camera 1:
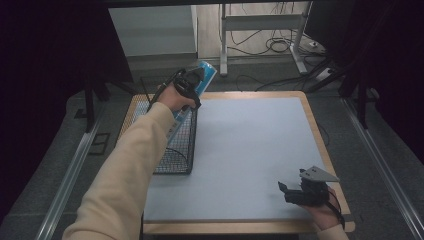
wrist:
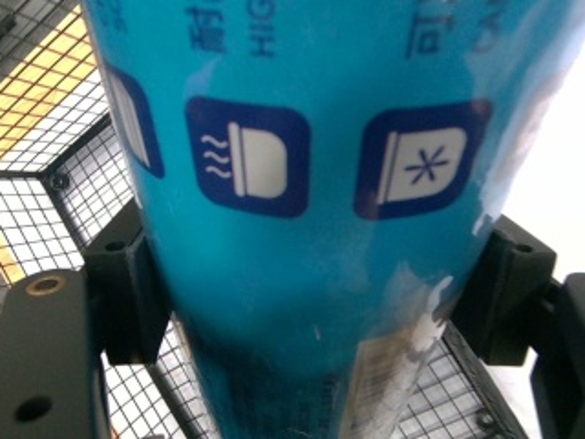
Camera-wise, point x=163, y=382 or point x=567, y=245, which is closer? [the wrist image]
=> Point x=567, y=245
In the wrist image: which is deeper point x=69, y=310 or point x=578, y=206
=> Point x=578, y=206
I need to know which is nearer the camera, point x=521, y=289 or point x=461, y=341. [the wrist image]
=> Point x=521, y=289
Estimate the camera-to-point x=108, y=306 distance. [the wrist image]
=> 7.6 centimeters
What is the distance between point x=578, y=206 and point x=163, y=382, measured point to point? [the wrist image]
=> 29.6 centimeters
